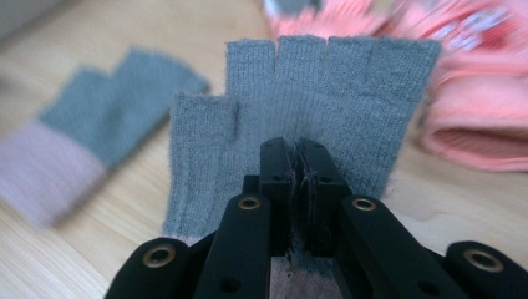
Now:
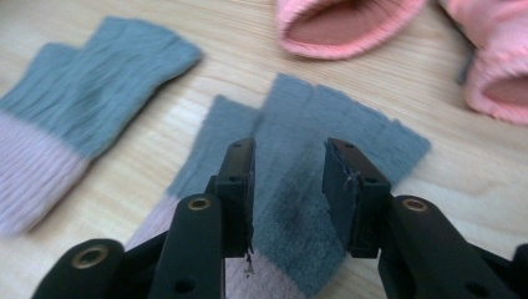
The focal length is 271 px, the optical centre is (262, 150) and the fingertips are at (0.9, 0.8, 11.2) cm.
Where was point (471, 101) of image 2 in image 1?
[424, 144]
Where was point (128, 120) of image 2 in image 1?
[144, 136]
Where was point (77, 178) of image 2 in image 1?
[98, 182]
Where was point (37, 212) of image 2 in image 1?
[64, 207]
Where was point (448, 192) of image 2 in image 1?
[402, 216]
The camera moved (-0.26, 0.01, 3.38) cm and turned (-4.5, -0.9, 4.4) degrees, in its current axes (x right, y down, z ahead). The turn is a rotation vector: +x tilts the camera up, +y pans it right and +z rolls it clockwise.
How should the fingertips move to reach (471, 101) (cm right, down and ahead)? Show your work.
In image 1: (424, 144)
Lens distortion: small
Corrected for the turn = (424, 144) rotated by (4.5, 0.9, -4.4) degrees = (429, 110)
Parallax in x = 429 - 471 = -42 px
Pixels from centre = 429 - 262 = 167 px
Depth = (focal length × move right - pixels from centre × move ahead) / parallax = (271 × (-0.26) - 167 × 3.38) / (-42) = (-70.46 - 564.46) / (-42) = -634.92 / (-42) = 15.1 cm
Right of the camera = (x - centre x) × depth / focal length = (471 - 262) × 15.1 / 271 = 11.6 cm
Down from the camera = (y - centre y) × depth / focal length = (101 - 150) × 15.1 / 271 = -2.7 cm
Offset = (right, down, depth) - fingertips = (11.6, -2.7, 15.1) - (0.9, 0.8, 11.2) = (10.7, -3.5, 3.9) cm
If I closed now, would that point be between the fingertips? no
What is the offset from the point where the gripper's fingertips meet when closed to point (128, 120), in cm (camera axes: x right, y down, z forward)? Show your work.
In image 1: (144, 136)
Lens distortion: small
Corrected for the turn = (144, 136) rotated by (4.5, 0.9, -4.4) degrees = (147, 124)
Parallax in x = 147 - 128 = 19 px
Pixels from centre = 147 - 262 = -115 px
Depth = (focal length × move right - pixels from centre × move ahead) / parallax = (271 × (-0.26) - (-115) × 3.38) / 19 = (-70.46 - (-388.7)) / 19 = 318.24 / 19 = 16.7 cm
Right of the camera = (x - centre x) × depth / focal length = (128 - 262) × 16.7 / 271 = -8.3 cm
Down from the camera = (y - centre y) × depth / focal length = (120 - 150) × 16.7 / 271 = -1.8 cm
Offset = (right, down, depth) - fingertips = (-8.3, -1.8, 16.7) - (0.9, 0.8, 11.2) = (-9.2, -2.6, 5.5) cm
If I closed now, would that point be between the fingertips? no
